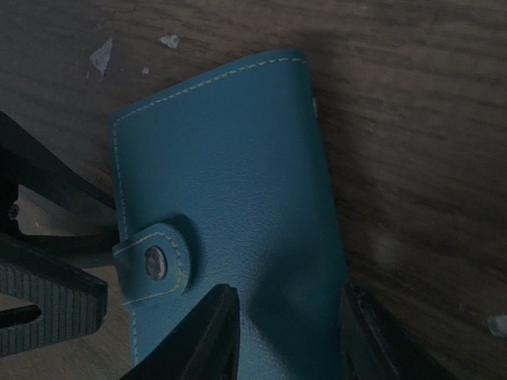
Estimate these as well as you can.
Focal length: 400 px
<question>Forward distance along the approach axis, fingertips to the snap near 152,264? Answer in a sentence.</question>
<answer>The approach-axis offset between the TCP and the snap near 152,264 is 17 millimeters.</answer>
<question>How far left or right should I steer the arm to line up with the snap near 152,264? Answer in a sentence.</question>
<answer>The side-to-side move that centers the gripper on the snap near 152,264 is 39 millimeters left.</answer>
